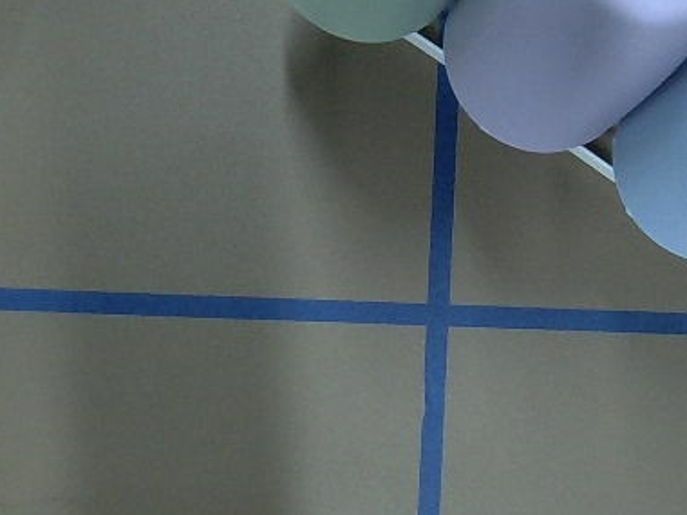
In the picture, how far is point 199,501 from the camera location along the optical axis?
378 mm

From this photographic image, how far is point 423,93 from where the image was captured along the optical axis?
0.377 meters

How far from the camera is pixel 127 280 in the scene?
38.4 centimetres

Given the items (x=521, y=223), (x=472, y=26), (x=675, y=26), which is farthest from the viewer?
(x=521, y=223)

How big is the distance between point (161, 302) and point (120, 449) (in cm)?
6.8

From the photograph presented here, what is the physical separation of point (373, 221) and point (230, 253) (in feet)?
0.214

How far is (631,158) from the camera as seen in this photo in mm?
293

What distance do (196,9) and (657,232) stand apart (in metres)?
0.223

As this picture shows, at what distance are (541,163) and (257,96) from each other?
130mm

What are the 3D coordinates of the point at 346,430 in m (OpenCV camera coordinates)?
(0.001, 0.078, 0.375)

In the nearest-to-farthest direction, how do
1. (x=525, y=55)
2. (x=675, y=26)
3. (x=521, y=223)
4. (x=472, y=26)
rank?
(x=675, y=26) → (x=525, y=55) → (x=472, y=26) → (x=521, y=223)

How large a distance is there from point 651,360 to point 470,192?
0.112m

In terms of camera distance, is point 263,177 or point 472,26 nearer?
point 472,26

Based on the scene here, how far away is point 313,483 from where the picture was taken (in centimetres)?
37.5

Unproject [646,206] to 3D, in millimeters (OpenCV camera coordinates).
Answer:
(108, -18, 292)

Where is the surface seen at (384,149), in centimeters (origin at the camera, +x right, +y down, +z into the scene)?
(1.8, -4.8, 37.8)

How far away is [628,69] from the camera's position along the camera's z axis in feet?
0.786

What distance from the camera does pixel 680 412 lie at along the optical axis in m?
0.364

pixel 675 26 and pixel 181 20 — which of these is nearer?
pixel 675 26

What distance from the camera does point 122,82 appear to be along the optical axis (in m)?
0.387

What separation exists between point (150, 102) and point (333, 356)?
0.455 ft

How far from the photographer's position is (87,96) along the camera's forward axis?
38.7cm

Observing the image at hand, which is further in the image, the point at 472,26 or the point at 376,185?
the point at 376,185
